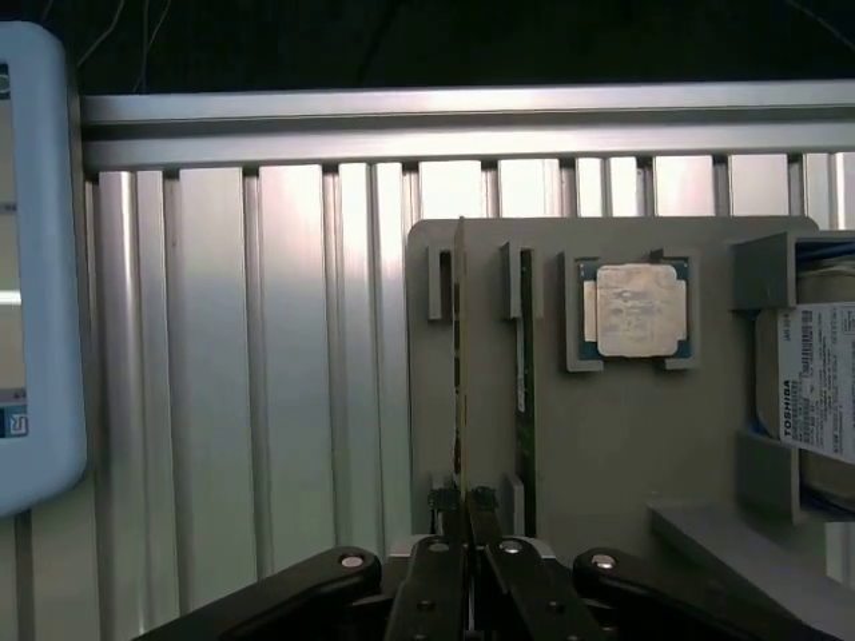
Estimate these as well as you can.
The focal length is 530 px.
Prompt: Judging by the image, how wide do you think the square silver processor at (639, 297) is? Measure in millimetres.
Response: About 43 millimetres across.

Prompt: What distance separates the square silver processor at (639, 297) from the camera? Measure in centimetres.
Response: It's about 24.3 centimetres away.

